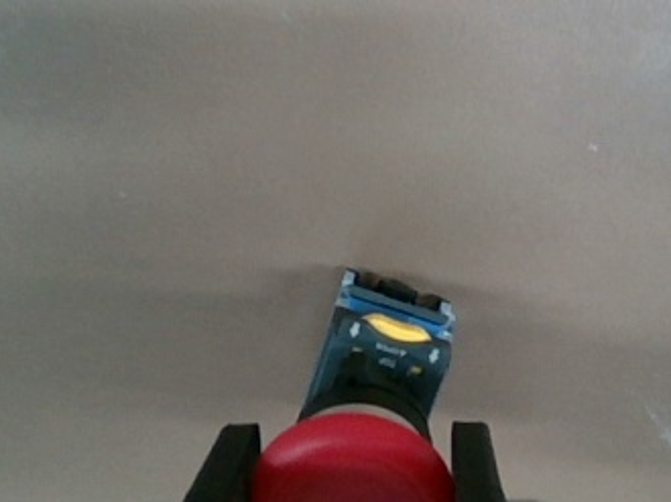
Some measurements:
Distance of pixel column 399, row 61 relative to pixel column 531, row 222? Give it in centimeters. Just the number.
5.5
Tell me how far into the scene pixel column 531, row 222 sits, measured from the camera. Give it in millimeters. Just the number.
205
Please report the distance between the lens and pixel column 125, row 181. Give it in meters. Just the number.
0.212
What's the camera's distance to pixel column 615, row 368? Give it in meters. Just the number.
0.217
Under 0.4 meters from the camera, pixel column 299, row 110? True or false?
True.
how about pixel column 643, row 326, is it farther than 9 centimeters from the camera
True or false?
True.
